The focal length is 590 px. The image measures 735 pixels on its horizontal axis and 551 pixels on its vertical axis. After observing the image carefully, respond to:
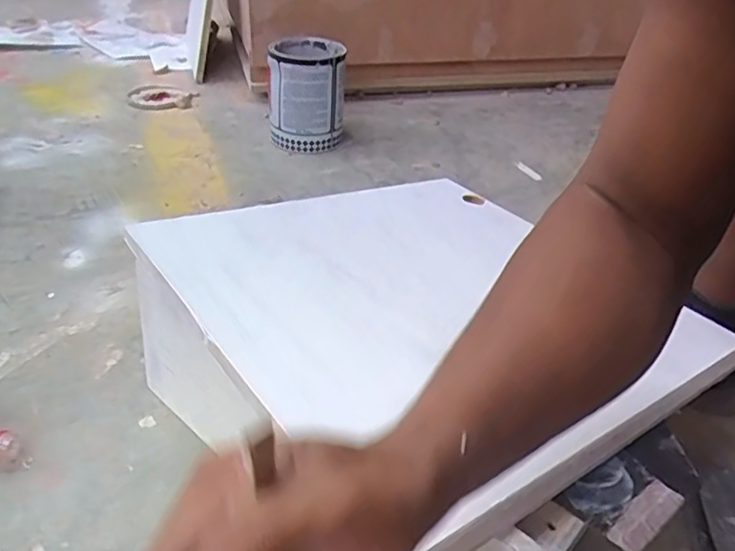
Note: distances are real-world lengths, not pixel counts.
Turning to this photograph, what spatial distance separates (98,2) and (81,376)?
6.466ft

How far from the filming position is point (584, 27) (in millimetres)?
1544

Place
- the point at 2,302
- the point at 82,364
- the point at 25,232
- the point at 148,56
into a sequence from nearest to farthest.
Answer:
the point at 82,364 < the point at 2,302 < the point at 25,232 < the point at 148,56

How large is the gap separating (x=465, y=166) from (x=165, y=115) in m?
0.708

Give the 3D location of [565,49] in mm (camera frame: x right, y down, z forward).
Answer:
(527, -602, 1566)

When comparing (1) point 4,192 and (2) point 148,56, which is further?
(2) point 148,56

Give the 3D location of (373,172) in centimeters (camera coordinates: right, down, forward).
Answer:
(1.3, -21.9, 124.7)

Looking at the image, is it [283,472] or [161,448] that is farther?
[161,448]

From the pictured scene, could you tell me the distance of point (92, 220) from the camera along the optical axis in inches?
39.40

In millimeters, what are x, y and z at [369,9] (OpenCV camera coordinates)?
(6, -640, 1412)

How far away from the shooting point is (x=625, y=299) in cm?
31.1

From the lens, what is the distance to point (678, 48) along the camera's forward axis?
0.285 meters

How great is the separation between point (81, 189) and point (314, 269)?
66.3cm

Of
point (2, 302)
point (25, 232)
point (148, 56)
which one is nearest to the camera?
point (2, 302)

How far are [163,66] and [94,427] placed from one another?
132.8 cm

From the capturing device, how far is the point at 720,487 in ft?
2.061

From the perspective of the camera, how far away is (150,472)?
61.0 cm

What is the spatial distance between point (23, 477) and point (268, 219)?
0.368m

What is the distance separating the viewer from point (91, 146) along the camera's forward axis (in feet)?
3.986

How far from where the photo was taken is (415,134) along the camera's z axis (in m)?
1.440

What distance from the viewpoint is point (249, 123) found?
4.504 ft

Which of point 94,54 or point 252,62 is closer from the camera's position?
point 252,62

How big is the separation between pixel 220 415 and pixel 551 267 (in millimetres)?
409
